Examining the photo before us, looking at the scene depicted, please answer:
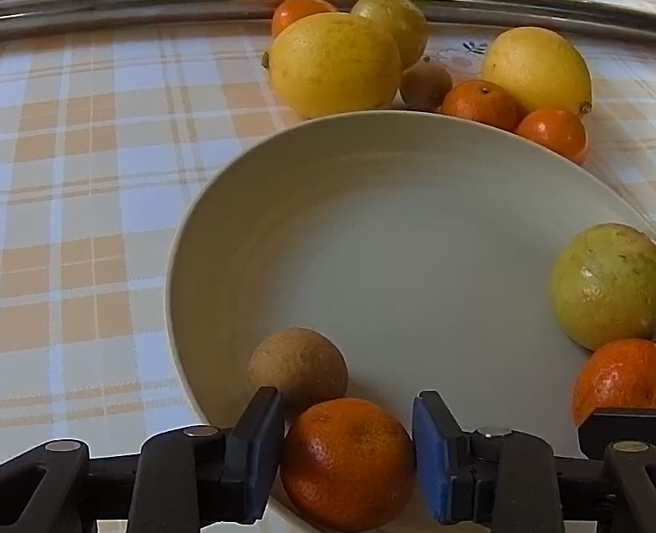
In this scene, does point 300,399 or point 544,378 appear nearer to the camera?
point 300,399

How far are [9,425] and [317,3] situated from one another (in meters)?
0.268

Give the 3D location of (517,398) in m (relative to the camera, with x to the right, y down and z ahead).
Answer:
(0.064, 0.045, 0.203)

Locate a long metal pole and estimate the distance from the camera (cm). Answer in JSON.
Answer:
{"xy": [105, 12], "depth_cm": 33.3}

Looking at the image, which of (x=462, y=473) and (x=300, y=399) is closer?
(x=462, y=473)

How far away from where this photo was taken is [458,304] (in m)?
0.228

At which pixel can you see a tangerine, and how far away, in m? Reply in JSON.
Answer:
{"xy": [347, 464], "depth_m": 0.133}

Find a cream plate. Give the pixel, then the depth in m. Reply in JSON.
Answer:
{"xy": [397, 209], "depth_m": 0.256}

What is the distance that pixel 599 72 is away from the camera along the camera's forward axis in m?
0.396

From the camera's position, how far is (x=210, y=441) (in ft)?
0.358

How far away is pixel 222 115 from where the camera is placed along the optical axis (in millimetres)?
297

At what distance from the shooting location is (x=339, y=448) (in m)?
0.134

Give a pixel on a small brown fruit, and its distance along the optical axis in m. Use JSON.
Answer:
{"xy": [299, 366], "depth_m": 0.167}

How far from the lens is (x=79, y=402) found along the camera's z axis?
18.4cm

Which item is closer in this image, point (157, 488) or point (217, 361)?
point (157, 488)

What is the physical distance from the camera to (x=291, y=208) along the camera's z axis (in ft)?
0.783

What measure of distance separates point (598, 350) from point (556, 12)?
31.8 centimetres

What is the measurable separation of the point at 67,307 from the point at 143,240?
41mm

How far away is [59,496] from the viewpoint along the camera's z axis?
80mm

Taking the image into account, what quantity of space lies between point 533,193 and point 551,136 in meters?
0.036

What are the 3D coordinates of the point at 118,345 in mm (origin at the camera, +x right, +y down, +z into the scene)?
(-70, 26, 201)
